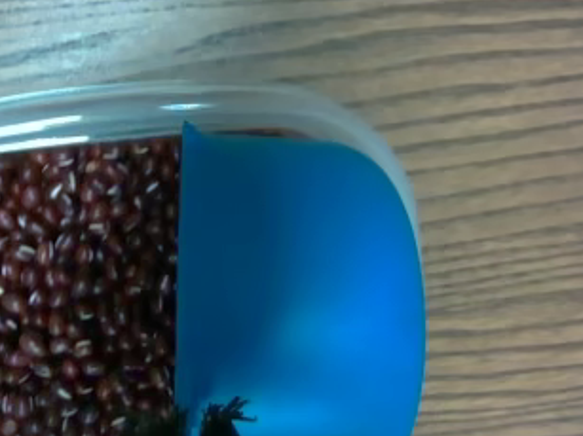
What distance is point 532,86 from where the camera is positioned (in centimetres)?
24.9

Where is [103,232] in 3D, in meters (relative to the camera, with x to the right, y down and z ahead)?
(-0.056, 0.004, 0.177)

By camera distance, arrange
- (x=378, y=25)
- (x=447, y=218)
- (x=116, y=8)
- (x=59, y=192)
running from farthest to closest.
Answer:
(x=447, y=218) > (x=378, y=25) > (x=116, y=8) > (x=59, y=192)

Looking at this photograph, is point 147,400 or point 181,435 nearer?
point 181,435

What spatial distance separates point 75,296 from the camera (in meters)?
0.17

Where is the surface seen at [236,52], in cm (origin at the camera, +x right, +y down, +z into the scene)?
(-2.0, -5.9, 21.8)

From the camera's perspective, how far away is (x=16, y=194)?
6.68 inches

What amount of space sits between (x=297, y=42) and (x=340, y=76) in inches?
0.80

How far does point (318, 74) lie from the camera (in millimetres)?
227

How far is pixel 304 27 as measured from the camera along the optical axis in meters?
0.22

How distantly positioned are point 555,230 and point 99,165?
0.602 ft

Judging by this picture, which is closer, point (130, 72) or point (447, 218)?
point (130, 72)

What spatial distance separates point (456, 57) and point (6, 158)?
164 millimetres

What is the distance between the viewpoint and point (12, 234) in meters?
0.17

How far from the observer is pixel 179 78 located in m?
0.21

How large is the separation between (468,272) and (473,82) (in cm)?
7.4

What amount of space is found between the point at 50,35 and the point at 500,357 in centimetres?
21.7

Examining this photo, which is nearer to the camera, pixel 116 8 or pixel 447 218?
pixel 116 8

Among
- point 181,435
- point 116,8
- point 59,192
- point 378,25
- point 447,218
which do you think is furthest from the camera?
point 447,218

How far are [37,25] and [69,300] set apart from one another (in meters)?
0.10

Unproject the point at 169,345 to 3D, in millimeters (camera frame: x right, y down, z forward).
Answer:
(-37, 39, 183)

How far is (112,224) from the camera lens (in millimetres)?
177

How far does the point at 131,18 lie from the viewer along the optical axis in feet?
0.68
